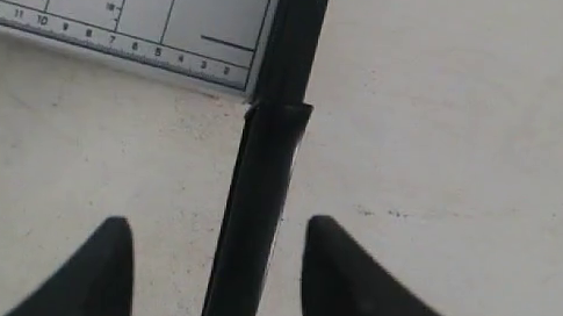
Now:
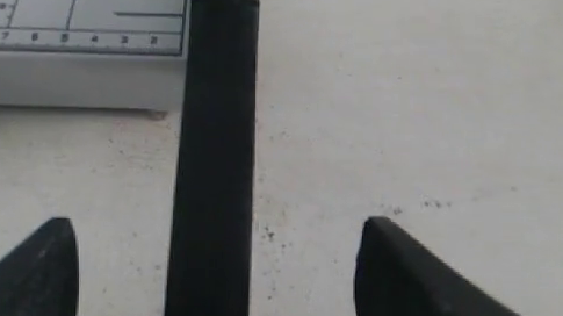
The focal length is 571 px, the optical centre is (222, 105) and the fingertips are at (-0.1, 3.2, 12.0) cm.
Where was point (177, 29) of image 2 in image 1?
[246, 64]
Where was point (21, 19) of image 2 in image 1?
[125, 24]
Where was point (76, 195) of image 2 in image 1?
[145, 148]
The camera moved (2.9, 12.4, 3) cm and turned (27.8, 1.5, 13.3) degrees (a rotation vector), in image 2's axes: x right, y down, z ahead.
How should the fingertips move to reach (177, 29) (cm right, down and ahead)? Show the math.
In image 1: (246, 64)
Lens distortion: small
Without the rotation = (246, 64) rotated by (-27.8, -1.5, -13.3) degrees = (256, 349)
Shift in y = 349 − 29 = 320 px
Pixels from centre = 349 − 105 = 244 px
Depth = (focal length × move down − pixels from centre × move ahead) ÷ shift = (571 × 12.4 − 244 × 3) ÷ 320 = (7080.4 − 732) ÷ 320 = 6348.4 ÷ 320 = 19.8 cm
Right of the camera = (x − centre x) × depth ÷ focal length = (177 − 222) × 19.8 ÷ 571 = -1.6 cm
Down from the camera = (y − centre y) × depth ÷ focal length = (29 − 105) × 19.8 ÷ 571 = -2.6 cm
From the fingertips = (right, down, depth) − fingertips = (-1.6, -2.6, 19.8) − (-0.1, 3.2, 12.0) = (-1.5, -5.8, 7.8) cm
Would the fingertips close on that exact spot? no
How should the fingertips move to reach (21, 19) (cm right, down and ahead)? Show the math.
In image 1: (125, 24)
Lens distortion: small
Without the rotation = (125, 24) rotated by (-27.8, -1.5, -13.3) degrees = (120, 337)
Shift in y = 337 − 19 = 318 px
Pixels from centre = 337 − 105 = 232 px
Depth = (focal length × move down − pixels from centre × move ahead) ÷ shift = (571 × 12.4 − 232 × 3) ÷ 318 = (7080.4 − 696) ÷ 318 = 6384.4 ÷ 318 = 20.1 cm
Right of the camera = (x − centre x) × depth ÷ focal length = (21 − 222) × 20.1 ÷ 571 = -7.1 cm
Down from the camera = (y − centre y) × depth ÷ focal length = (19 − 105) × 20.1 ÷ 571 = -3.0 cm
From the fingertips = (right, down, depth) − fingertips = (-7.1, -3.0, 20.1) − (-0.1, 3.2, 12.0) = (-7.0, -6.2, 8.1) cm
Would the fingertips close on that exact spot? no
